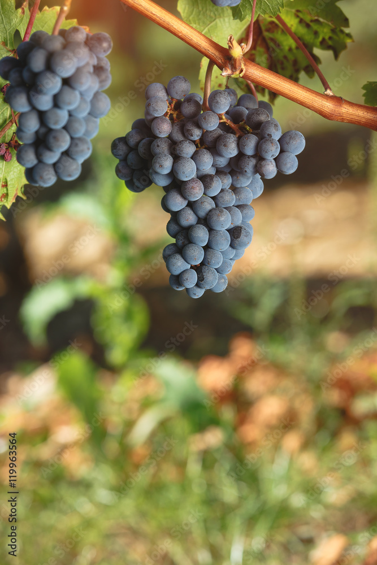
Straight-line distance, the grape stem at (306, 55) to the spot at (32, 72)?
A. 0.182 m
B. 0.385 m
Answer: A
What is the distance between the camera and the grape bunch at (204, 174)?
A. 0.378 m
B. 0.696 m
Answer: A
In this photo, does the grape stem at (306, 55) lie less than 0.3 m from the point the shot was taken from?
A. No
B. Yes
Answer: A
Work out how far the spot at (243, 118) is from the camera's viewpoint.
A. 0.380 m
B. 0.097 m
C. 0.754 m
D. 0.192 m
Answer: A
